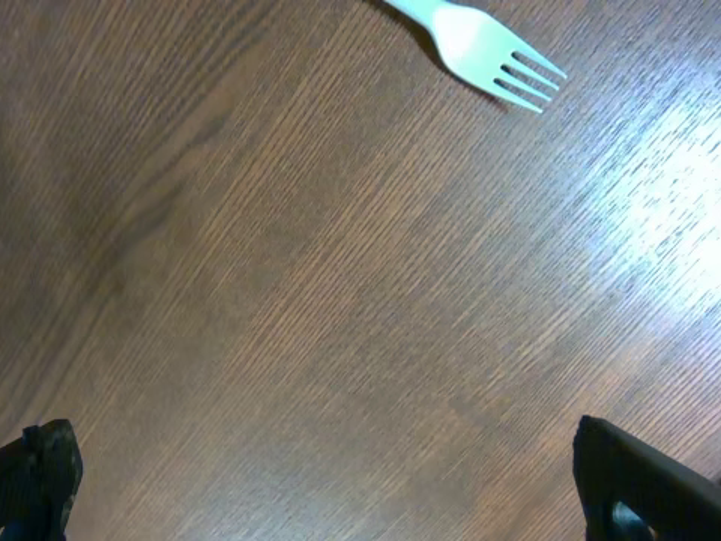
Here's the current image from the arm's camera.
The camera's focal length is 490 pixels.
Question: You're looking through the wrist camera. How would you move to aim straight at the white plastic fork?
Answer: 6.9 centimetres to the right, 7.1 centimetres up

Question: Along the line the hand is pointing, how far ahead of the fingertips does the white plastic fork lie?
Answer: 15.2 centimetres

